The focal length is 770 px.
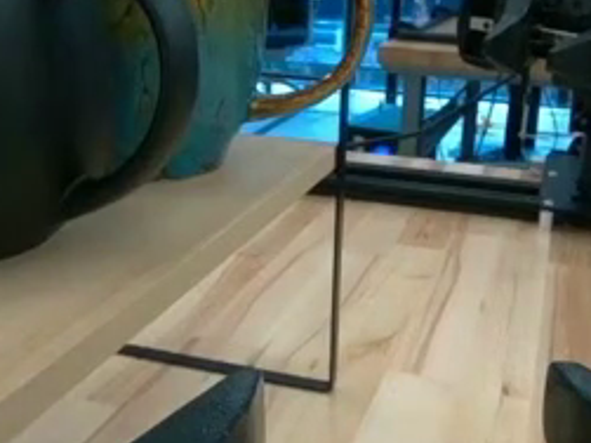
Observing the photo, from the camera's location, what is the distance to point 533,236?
710mm

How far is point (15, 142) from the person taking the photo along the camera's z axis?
0.224m

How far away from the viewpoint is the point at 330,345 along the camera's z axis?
460 mm

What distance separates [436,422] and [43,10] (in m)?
0.302

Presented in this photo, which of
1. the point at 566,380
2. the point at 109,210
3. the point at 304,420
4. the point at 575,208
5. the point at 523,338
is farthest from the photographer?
the point at 575,208

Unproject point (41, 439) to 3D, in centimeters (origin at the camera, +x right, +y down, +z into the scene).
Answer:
(-13.5, 11.6, 40.4)

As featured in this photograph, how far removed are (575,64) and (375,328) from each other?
227mm

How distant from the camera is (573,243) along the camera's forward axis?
2.264 ft

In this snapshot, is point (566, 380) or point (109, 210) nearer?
point (566, 380)

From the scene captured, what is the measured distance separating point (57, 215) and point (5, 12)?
0.208ft

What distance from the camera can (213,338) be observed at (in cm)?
51.4

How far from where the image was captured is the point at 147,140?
0.233 meters

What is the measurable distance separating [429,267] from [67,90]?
44.2cm

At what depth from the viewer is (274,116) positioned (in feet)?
1.204

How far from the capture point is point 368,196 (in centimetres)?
81.1

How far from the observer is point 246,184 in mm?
330

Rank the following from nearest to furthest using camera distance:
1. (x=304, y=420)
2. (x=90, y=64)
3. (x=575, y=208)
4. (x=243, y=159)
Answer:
(x=90, y=64) → (x=243, y=159) → (x=304, y=420) → (x=575, y=208)

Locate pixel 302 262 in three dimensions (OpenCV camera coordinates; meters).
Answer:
(0.007, 0.035, 0.637)

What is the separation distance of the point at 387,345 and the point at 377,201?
31.3 cm

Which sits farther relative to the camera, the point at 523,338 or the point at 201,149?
the point at 523,338

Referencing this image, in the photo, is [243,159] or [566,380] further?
[243,159]

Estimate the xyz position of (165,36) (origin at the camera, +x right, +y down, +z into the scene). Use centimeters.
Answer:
(-3.6, -5.1, 21.8)

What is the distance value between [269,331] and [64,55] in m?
0.318
